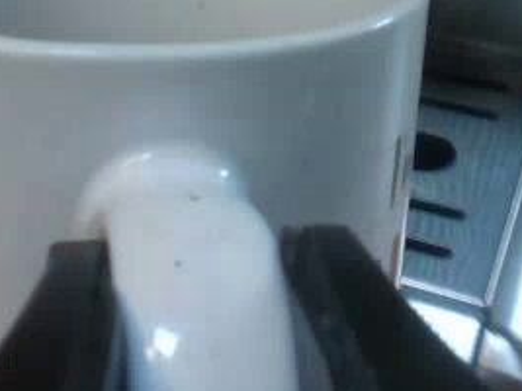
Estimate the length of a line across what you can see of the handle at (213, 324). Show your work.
Real span ~ 1.4 cm
Opposite edges: (126, 342), (289, 309)
Apparent span = sqrt((289 - 126)**2 + (342 - 309)**2) = 166 px
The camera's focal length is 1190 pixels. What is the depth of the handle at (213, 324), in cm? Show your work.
Depth = focal length * real span / apparent span = 1190 * 1.4 / 166 = 10.0 cm
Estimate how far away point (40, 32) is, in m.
0.195
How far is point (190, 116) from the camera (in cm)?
13.1
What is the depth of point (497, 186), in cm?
34.0
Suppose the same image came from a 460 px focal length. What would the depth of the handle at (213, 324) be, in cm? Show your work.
Depth = focal length * real span / apparent span = 460 * 1.4 / 166 = 3.9 cm
